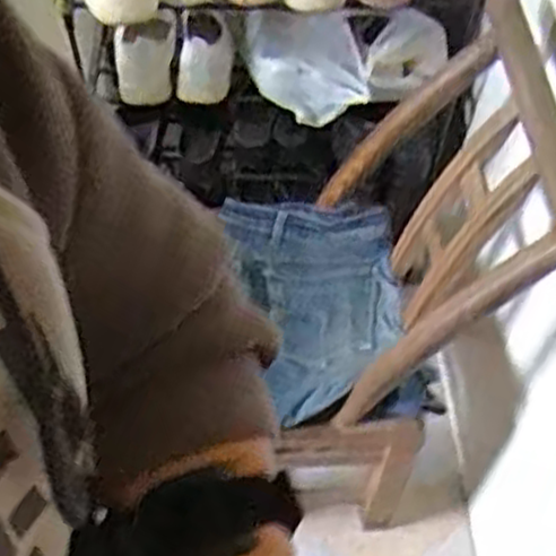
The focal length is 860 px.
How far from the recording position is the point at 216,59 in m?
1.287

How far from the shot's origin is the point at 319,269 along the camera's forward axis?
1250 mm

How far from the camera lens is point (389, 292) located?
1.191m

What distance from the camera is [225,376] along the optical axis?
33.0cm

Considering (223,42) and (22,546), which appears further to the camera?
(223,42)

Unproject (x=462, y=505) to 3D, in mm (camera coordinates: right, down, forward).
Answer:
(299, 370, 1403)

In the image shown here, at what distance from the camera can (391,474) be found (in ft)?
4.025

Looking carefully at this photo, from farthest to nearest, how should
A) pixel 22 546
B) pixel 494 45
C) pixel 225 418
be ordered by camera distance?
1. pixel 494 45
2. pixel 225 418
3. pixel 22 546

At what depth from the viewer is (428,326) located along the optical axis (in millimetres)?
984

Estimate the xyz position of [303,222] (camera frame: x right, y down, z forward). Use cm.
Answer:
(3.5, -7.8, 124.6)

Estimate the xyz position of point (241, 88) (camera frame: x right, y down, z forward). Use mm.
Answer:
(-59, -294, 1379)

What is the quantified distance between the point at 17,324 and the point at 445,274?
89.7cm

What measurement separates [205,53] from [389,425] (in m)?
0.598

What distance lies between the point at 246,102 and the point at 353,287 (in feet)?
1.215

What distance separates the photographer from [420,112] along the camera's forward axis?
120.8cm

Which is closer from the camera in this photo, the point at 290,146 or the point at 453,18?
the point at 453,18

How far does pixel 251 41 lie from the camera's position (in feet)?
4.255

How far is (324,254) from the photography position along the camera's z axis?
1249 millimetres

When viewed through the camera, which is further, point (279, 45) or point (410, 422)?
point (279, 45)

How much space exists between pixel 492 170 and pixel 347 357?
30.2cm

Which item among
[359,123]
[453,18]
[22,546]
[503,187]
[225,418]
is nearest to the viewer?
[22,546]

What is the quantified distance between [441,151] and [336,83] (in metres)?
0.226

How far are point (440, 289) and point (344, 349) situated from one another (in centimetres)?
14.9
